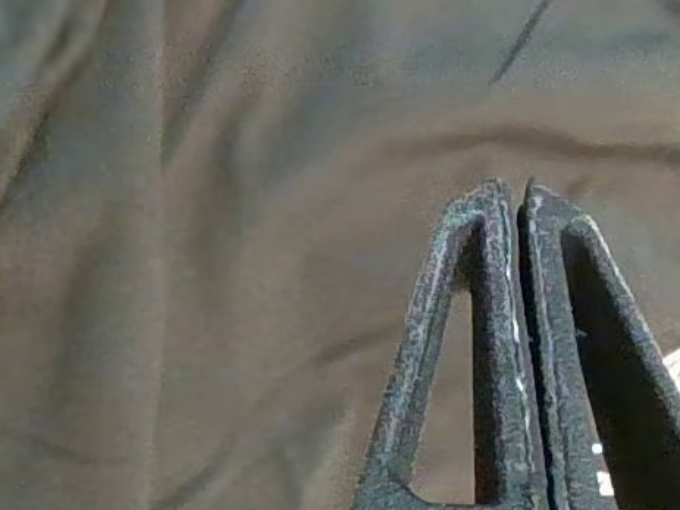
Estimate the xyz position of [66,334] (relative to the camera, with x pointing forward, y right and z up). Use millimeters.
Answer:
(175, -48, -14)

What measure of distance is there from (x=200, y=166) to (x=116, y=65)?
2.5cm

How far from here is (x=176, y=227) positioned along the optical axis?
188mm

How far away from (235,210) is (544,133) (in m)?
0.07

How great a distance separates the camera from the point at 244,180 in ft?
0.62

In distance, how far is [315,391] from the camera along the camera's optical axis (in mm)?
212

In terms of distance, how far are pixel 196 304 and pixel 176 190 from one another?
24mm

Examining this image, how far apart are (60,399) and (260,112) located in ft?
0.21

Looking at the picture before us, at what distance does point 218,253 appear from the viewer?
19.2cm

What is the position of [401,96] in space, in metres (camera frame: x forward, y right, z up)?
(0.193, 0.013, 0.032)

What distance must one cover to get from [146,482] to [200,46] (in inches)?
3.25

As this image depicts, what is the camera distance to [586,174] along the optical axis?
0.718ft

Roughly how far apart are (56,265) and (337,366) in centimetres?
6.7

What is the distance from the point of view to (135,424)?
0.591 feet

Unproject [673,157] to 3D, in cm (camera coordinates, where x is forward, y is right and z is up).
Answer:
(22.7, 8.2, 2.4)

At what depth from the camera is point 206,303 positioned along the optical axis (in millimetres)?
196

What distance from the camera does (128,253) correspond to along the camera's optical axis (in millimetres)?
176

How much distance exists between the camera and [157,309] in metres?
0.18
